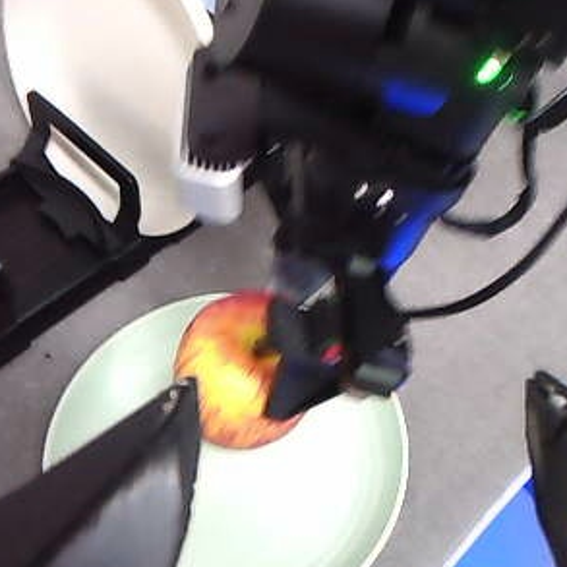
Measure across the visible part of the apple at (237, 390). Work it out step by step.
Physical span ≈ 8.4 cm
Edge pixels: (214, 302), (252, 448)
Span in the image = √((252 − 214)² + (448 − 302)²) = 151 px
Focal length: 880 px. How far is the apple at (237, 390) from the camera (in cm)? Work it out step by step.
Depth = focal length × physical span ÷ span in the image = 880 × 8.4 ÷ 151 = 49.0 cm
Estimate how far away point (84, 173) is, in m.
0.59
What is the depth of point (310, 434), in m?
0.52
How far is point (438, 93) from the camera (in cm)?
29.4
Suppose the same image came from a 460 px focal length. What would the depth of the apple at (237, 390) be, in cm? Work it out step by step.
Depth = focal length × physical span ÷ span in the image = 460 × 8.4 ÷ 151 = 25.6 cm
